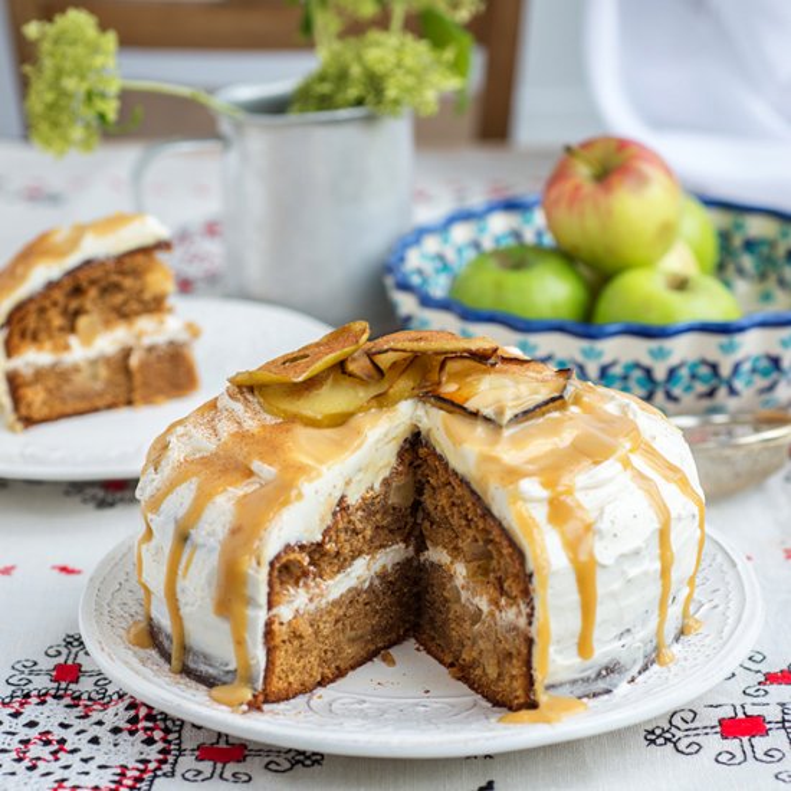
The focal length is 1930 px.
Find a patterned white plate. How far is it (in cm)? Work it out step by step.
Pixel: (419, 682)
Endpoints: (120, 682), (741, 659)
Size in pixels = sqrt((741 - 120)^2 + (682 - 659)^2) = 621 px
Actual size ≈ 23.5 cm
Depth = focal length * actual size / size in pixels = 1930 * 23.5 / 621 = 73.0 cm
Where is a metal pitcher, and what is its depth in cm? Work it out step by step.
Pixel: (311, 203)
Endpoints: (253, 85), (374, 330)
Size in pixels = sqrt((374 - 253)^2 + (330 - 85)^2) = 273 px
Actual size ≈ 14.9 cm
Depth = focal length * actual size / size in pixels = 1930 * 14.9 / 273 = 105.3 cm
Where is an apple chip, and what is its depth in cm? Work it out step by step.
Pixel: (334, 396)
Endpoints: (262, 404), (419, 383)
Size in pixels = sqrt((419 - 262)^2 + (404 - 383)^2) = 158 px
Actual size ≈ 6.3 cm
Depth = focal length * actual size / size in pixels = 1930 * 6.3 / 158 = 77.0 cm
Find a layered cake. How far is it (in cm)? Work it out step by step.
Pixel: (419, 525)
Endpoints: (147, 521), (703, 534)
Size in pixels = sqrt((703 - 147)^2 + (534 - 521)^2) = 556 px
Actual size ≈ 21.5 cm
Depth = focal length * actual size / size in pixels = 1930 * 21.5 / 556 = 74.6 cm
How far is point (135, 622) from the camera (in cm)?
76.7
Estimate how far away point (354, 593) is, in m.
0.776
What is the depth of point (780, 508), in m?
0.892
